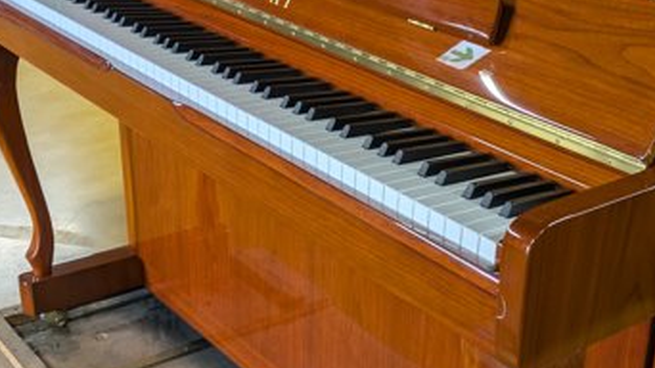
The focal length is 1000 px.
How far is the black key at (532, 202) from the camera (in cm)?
95.5
